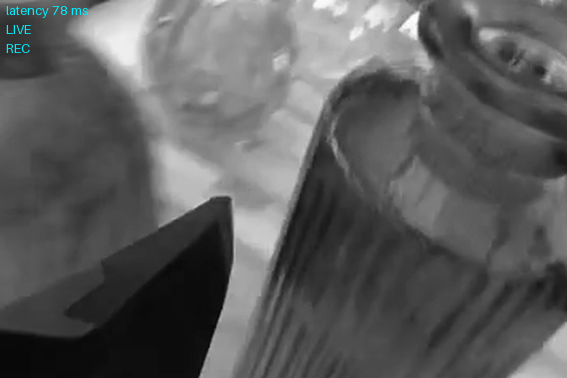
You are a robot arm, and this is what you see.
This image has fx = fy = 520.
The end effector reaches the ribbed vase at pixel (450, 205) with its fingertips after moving 0.2 inches right, 0.8 inches up and 1.3 inches back.
